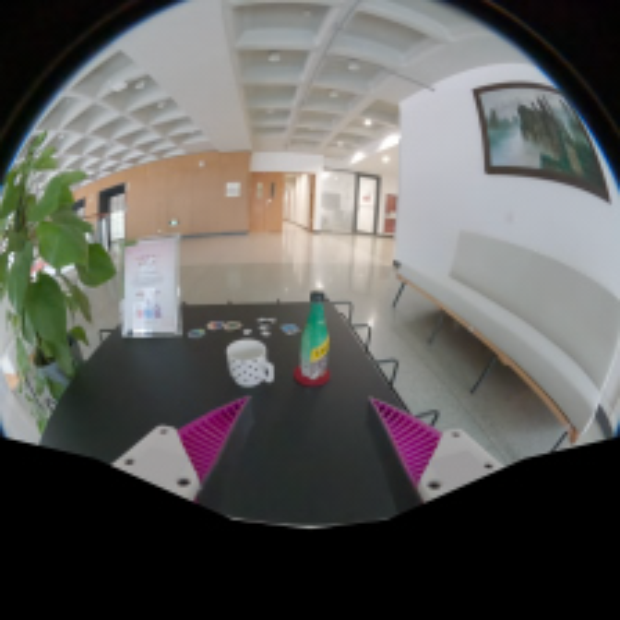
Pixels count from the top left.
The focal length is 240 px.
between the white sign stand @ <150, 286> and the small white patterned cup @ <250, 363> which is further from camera The white sign stand.
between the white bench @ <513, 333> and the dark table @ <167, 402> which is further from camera The white bench.
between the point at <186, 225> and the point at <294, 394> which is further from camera The point at <186, 225>.
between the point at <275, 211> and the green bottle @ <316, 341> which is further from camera The point at <275, 211>.
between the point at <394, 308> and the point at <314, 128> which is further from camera The point at <314, 128>.
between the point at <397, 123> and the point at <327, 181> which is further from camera The point at <327, 181>.
